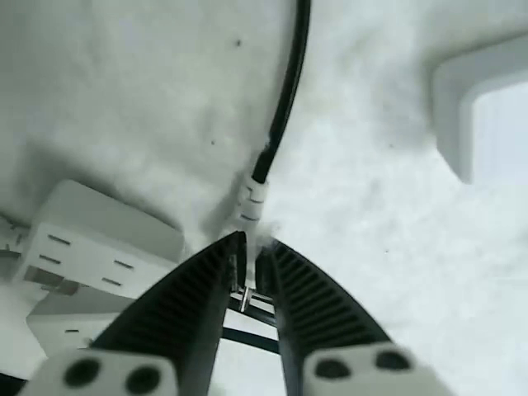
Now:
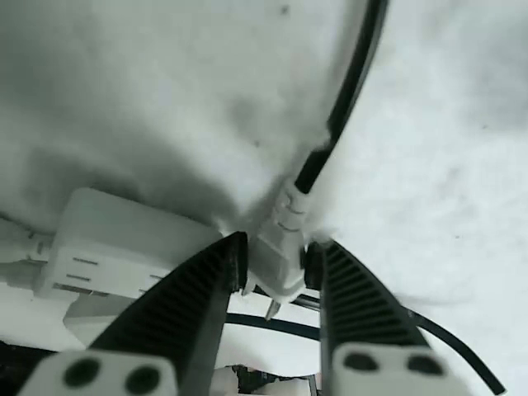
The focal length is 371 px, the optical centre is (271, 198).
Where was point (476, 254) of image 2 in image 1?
[403, 270]
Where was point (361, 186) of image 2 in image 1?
[302, 195]
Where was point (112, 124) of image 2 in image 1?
[100, 125]
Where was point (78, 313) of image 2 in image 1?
[44, 310]
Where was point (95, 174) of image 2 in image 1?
[79, 169]
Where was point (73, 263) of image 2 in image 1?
[47, 241]
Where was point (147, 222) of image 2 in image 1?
[118, 213]
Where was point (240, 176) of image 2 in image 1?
[202, 179]
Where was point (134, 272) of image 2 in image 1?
[100, 256]
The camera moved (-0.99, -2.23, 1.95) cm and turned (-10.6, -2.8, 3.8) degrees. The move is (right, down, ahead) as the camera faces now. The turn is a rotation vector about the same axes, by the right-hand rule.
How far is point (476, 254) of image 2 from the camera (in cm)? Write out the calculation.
Same point in image 1: (403, 270)
Lens distortion: small
With the camera's turn undone = (403, 270) rotated by (10.6, 2.8, -3.8) degrees = (424, 192)
Disparity in y = 192 − 254 = -62 px
Pixels from centre = 192 − 198 = -6 px
Depth = (focal length × move down − pixels from centre × move ahead) ÷ disparity = (371 × (-2.23) − (-6) × 1.95) ÷ (-62) = (-827.33 − (-11.7)) ÷ (-62) = -815.63 ÷ (-62) = 13.2 cm
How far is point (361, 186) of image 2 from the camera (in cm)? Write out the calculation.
Same point in image 1: (302, 195)
Lens distortion: small
With the camera's turn undone = (302, 195) rotated by (10.6, 2.8, -3.8) degrees = (319, 123)
Disparity in y = 123 − 186 = -63 px
Pixels from centre = 123 − 198 = -75 px
Depth = (focal length × move down − pixels from centre × move ahead) ÷ disparity = (371 × (-2.23) − (-75) × 1.95) ÷ (-63) = (-827.33 − (-146.25)) ÷ (-63) = -681.08 ÷ (-63) = 10.8 cm
